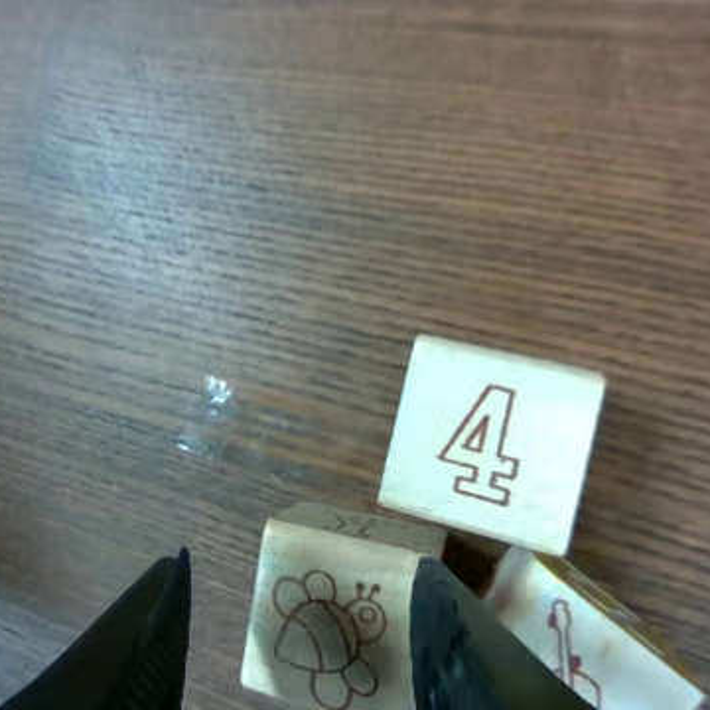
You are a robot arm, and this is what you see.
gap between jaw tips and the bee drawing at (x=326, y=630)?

~1.6 centimetres

